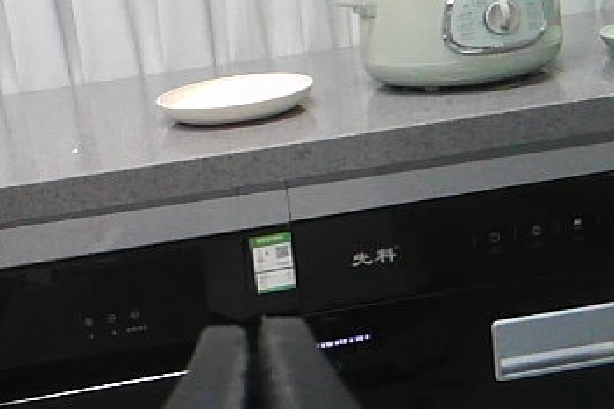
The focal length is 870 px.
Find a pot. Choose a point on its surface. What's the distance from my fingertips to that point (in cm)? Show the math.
Where the fingertips would meet: at (250, 377), depth ≈ 12.0 cm
Pot: at (476, 27), depth ≈ 98.8 cm
Forward = object depth − fingertip depth = 98.8 − 12.0 = 86.8 cm
Right of the fingertips ≈ 25.6 cm
Down from the fingertips ≈ -17.9 cm
Total distance = √(forward² + right² + down²) = √(86.8² + 25.6² + (-17.9)²) = 92.2 cm
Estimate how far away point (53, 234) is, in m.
0.91
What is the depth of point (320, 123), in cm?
97.9
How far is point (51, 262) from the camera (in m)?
0.92
